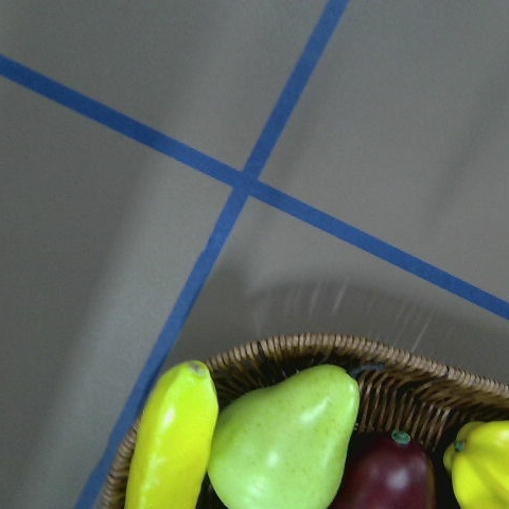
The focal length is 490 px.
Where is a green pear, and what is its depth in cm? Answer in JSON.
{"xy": [282, 435], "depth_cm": 24.0}
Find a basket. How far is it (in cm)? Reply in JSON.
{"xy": [421, 397], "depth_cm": 30.0}
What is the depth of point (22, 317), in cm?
28.8
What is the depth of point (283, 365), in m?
0.280
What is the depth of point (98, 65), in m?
0.262
